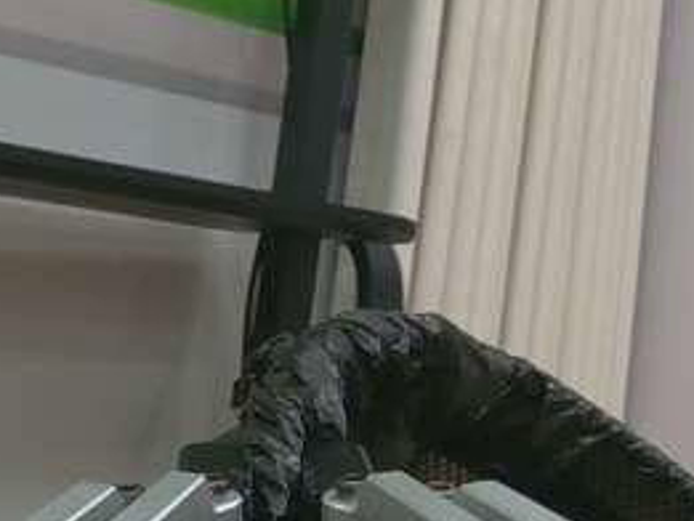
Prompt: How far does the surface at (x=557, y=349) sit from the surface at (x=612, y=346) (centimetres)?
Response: 9.1

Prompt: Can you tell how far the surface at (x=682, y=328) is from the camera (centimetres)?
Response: 123.5

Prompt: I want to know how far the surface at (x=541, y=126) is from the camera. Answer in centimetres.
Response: 113.7

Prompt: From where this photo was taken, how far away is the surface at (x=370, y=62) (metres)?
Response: 1.094

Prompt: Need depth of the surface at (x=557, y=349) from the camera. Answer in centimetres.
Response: 116.6

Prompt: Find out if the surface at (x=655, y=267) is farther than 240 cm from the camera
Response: No

